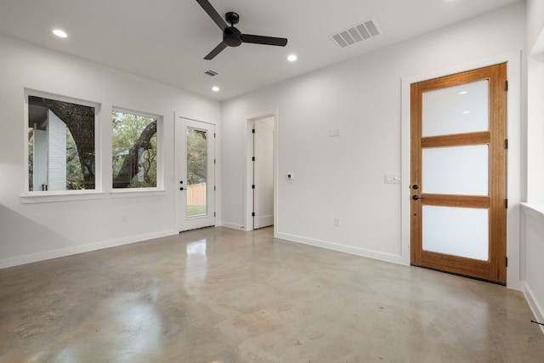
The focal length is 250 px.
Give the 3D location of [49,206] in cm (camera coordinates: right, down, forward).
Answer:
(-324, 36, 358)

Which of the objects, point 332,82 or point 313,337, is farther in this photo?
point 332,82

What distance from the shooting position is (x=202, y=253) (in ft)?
12.4

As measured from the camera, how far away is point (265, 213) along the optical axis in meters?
5.87

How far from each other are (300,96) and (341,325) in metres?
3.65

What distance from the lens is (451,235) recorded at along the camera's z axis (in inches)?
118

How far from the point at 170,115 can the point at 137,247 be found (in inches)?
103

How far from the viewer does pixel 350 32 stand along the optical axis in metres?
3.14

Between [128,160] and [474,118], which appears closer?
[474,118]

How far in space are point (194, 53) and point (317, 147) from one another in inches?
95.1

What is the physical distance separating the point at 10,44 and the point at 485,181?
6.17 m

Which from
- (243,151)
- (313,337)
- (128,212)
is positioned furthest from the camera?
(243,151)

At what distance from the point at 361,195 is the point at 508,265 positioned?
1731 mm

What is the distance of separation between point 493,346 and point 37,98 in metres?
5.86

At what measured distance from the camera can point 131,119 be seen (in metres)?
4.61

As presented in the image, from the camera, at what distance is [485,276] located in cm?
276

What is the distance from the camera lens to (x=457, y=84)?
116 inches

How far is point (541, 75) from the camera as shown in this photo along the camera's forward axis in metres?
2.40

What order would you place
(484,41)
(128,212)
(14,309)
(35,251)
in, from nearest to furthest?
(14,309), (484,41), (35,251), (128,212)

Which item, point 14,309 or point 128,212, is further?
point 128,212

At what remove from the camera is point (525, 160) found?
2.50 meters

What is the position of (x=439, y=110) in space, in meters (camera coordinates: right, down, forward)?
(2.08, -0.89, 3.06)

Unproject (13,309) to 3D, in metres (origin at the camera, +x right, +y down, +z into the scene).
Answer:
(-2.31, 1.14, 2.19)
